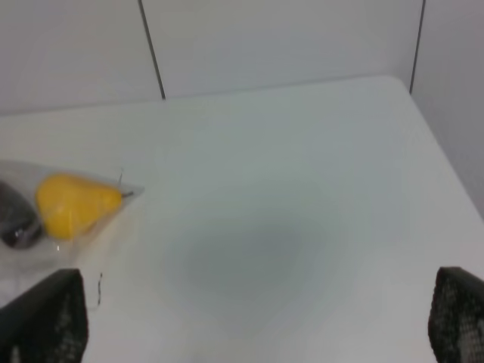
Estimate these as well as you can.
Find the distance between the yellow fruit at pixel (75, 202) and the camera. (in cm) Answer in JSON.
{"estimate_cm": 52.1}
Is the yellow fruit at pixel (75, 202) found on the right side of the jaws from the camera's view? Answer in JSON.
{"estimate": false}
